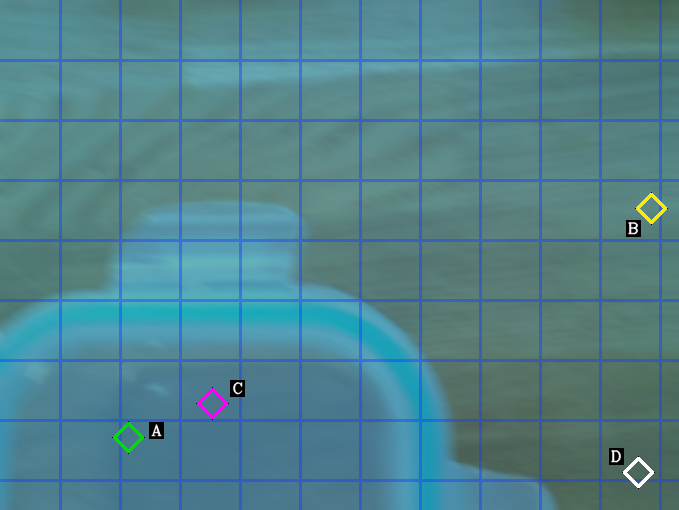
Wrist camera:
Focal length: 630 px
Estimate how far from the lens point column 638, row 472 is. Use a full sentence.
The camera's distance to point column 638, row 472 comes out to 0.210 meters.
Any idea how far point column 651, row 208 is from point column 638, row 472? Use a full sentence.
As the crow flies, point column 651, row 208 to point column 638, row 472 is 0.088 meters.
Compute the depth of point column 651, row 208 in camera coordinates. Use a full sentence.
From where the picture was taken, point column 651, row 208 is about 0.219 meters away.
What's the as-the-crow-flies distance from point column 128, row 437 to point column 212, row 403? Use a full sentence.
Point column 212, row 403 lies at a distance from point column 128, row 437 of about 0.032 meters.
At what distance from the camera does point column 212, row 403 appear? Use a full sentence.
The z-distance from the camera to point column 212, row 403 is 0.222 meters.
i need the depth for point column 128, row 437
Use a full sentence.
As far as I can tell, point column 128, row 437 is 0.224 meters from the camera.
